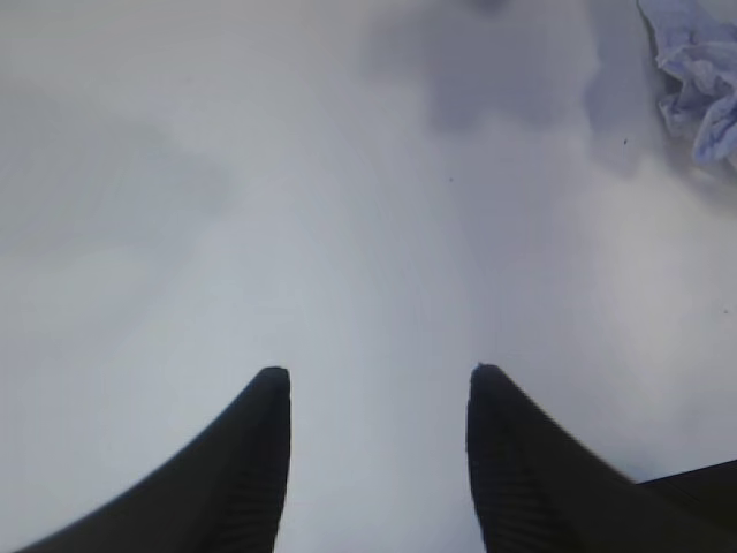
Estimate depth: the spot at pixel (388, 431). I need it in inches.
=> About 11.6 in
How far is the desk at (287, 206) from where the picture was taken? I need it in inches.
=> About 10.9 in
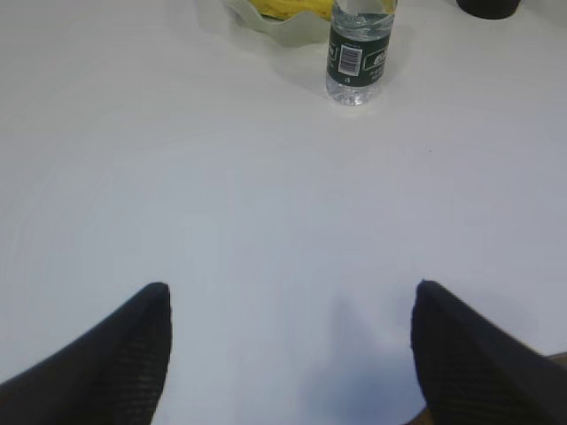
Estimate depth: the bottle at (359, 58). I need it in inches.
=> About 16.9 in
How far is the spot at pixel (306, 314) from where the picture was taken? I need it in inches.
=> About 13.3 in
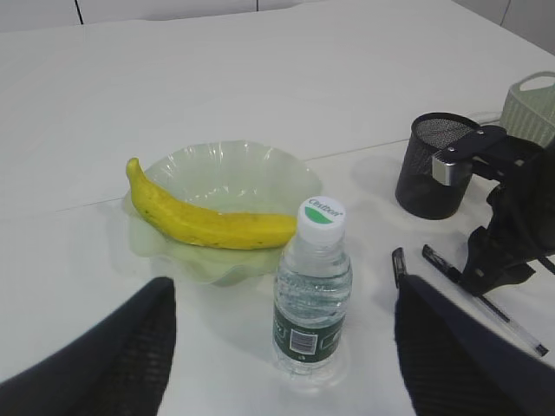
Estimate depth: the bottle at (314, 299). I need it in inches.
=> About 12.2 in
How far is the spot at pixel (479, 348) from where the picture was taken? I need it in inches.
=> About 3.2 in
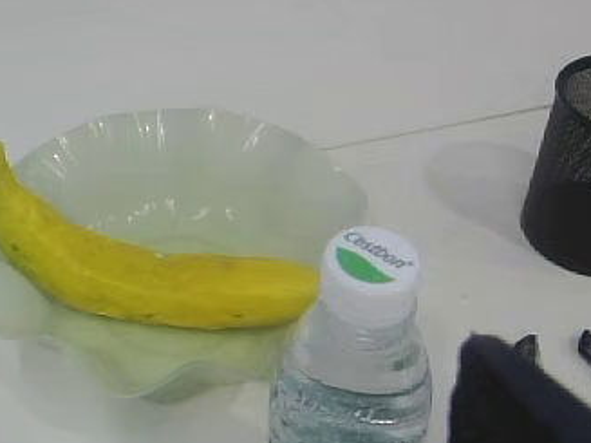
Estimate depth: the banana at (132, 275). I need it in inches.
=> About 18.7 in
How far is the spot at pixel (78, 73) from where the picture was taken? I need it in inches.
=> About 26.5 in
